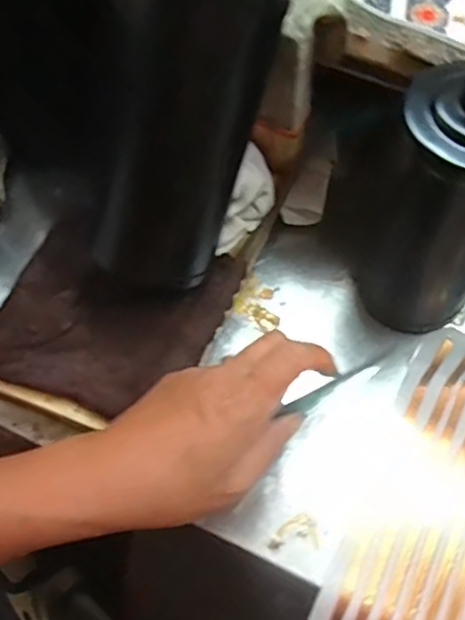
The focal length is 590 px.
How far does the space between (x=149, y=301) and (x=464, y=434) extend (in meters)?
0.222

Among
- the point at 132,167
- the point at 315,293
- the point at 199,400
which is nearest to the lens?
the point at 199,400

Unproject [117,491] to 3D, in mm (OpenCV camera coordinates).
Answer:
(-54, 87, 285)

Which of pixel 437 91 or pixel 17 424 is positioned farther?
pixel 17 424

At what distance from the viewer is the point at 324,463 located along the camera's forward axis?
377mm

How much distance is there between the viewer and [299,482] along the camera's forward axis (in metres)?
0.372

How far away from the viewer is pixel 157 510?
0.290 m

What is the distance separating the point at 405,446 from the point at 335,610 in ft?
0.367

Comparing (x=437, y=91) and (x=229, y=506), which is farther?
(x=229, y=506)

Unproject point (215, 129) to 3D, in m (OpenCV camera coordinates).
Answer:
(-0.008, -0.096, 0.325)

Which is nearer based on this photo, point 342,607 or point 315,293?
point 342,607

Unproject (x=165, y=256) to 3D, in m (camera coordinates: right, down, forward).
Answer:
(-0.039, -0.031, 0.361)

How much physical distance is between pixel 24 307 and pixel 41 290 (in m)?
0.016

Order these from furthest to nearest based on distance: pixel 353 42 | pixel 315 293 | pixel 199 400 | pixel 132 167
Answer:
1. pixel 315 293
2. pixel 353 42
3. pixel 132 167
4. pixel 199 400

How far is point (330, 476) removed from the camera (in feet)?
1.222

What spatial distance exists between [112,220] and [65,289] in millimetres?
68

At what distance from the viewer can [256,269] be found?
1.476 feet

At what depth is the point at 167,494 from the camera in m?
0.289

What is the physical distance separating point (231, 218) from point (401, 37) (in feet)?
0.510

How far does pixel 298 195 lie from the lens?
1.522 feet

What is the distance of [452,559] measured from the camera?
1.149 ft

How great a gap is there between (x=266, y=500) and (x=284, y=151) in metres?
0.241

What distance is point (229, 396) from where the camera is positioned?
0.968 feet
